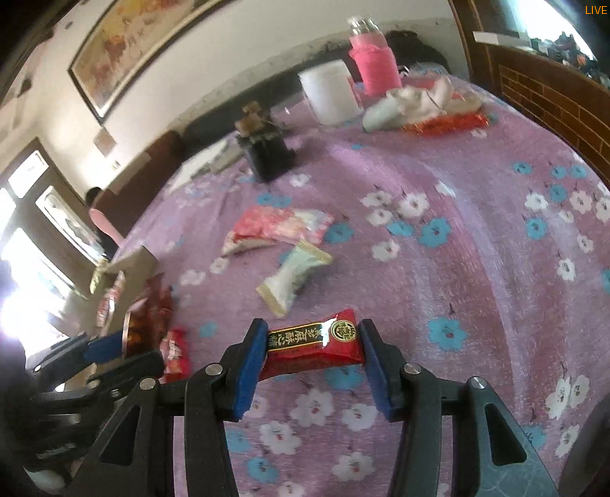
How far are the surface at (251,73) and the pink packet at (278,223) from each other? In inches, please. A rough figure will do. 65 inches
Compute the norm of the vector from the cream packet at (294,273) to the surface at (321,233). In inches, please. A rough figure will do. 2 inches
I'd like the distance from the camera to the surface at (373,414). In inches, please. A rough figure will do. 4 inches
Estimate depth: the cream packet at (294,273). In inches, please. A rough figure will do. 6 inches
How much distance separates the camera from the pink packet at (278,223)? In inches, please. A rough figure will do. 8 inches
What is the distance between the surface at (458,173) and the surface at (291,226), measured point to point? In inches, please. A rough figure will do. 6 inches
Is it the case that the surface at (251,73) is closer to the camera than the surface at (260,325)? No
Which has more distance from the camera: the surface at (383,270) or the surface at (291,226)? The surface at (291,226)
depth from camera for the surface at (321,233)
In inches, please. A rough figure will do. 7 inches
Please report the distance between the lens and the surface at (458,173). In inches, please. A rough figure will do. 7 inches
